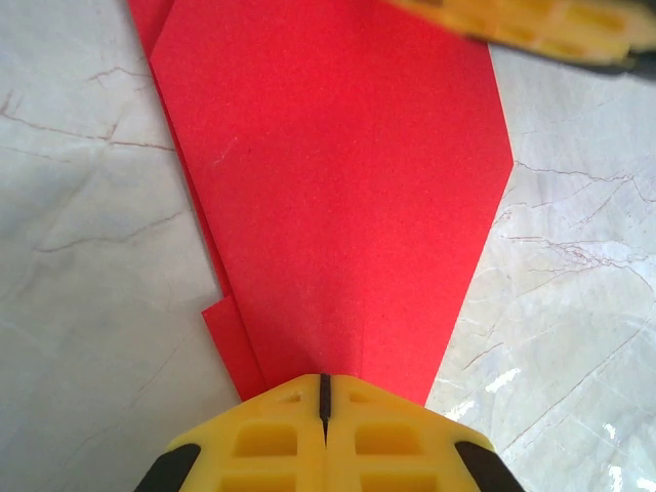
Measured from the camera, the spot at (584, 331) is 157 millimetres away.
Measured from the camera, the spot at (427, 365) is 113 millimetres away.
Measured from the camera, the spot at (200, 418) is 82 millimetres away.
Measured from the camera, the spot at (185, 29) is 74 millimetres away.
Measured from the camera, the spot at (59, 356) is 68 millimetres away.
